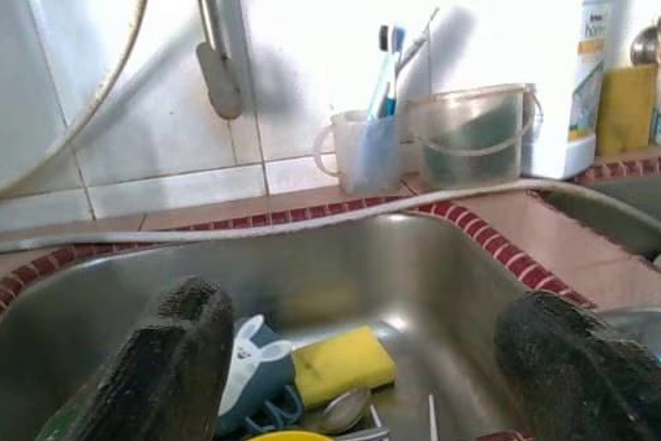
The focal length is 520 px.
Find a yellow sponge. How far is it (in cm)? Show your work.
Position in the image: (349, 360)
Endpoints: (296, 381), (385, 352)
Apparent span = √((385 − 296)² + (381 − 352)²) = 94 px
True span ≈ 9.2 cm
Depth = focal length × true span / apparent span = 520 × 9.2 / 94 = 50.9 cm
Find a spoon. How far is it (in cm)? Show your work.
Position in the image: (344, 413)
Endpoints: (333, 399), (356, 422)
Apparent span = √((356 − 333)² + (422 − 399)²) = 33 px
True span ≈ 3.0 cm
Depth = focal length × true span / apparent span = 520 × 3.0 / 33 = 47.3 cm
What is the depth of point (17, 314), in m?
0.427
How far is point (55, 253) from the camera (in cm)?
48.9
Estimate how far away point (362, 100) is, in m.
0.566
